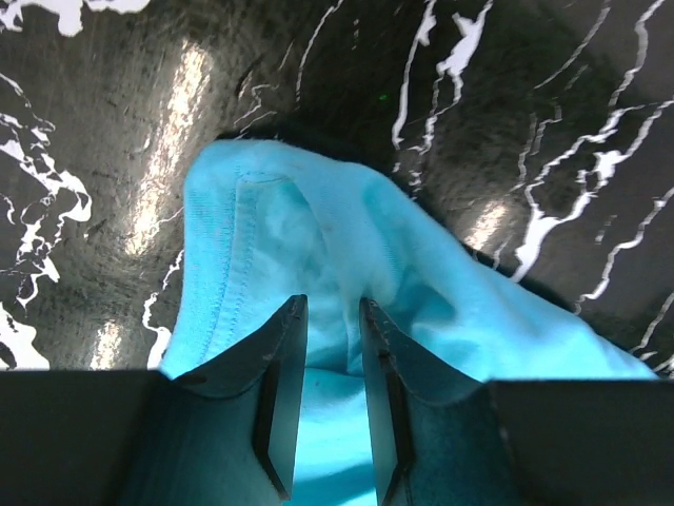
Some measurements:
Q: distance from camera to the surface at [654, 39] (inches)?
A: 4.7 inches.
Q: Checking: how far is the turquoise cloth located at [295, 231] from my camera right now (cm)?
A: 13.9 centimetres.
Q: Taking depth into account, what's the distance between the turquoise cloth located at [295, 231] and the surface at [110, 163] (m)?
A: 0.063 metres.
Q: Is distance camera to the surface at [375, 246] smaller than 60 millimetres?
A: No.
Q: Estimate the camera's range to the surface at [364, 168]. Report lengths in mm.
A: 130 millimetres.
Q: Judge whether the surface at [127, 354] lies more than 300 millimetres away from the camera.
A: No.
